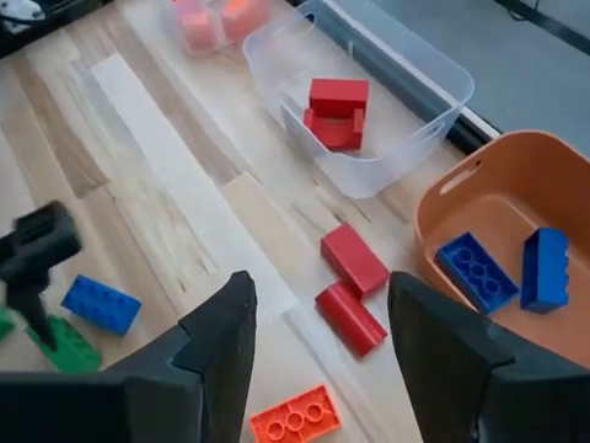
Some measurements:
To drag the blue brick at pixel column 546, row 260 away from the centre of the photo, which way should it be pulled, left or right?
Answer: right
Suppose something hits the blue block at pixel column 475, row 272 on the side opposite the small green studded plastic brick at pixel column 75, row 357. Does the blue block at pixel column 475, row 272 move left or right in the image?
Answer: left
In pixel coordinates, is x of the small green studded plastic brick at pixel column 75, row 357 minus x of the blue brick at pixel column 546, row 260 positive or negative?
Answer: negative
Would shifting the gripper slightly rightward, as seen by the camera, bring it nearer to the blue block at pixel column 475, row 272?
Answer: yes
